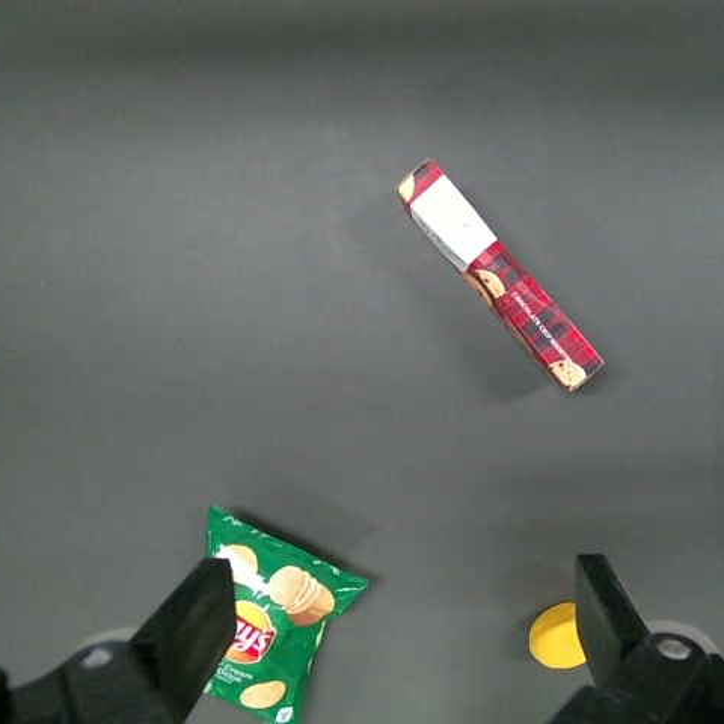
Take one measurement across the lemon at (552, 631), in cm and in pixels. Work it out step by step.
Actual size ≈ 6.1 cm
Endpoints: (548, 608), (560, 668)
Size in the image = √((560 − 548)² + (668 − 608)²) = 61 px
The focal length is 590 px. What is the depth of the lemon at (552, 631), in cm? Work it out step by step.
Distance from the camera = focal length × actual size / size in the image = 590 × 6.1 / 61 = 59.0 cm
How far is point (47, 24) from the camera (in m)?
0.57
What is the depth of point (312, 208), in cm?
58.8
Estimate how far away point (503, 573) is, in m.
0.62
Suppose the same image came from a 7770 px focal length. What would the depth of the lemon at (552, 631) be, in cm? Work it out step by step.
Distance from the camera = focal length × actual size / size in the image = 7770 × 6.1 / 61 = 777.0 cm
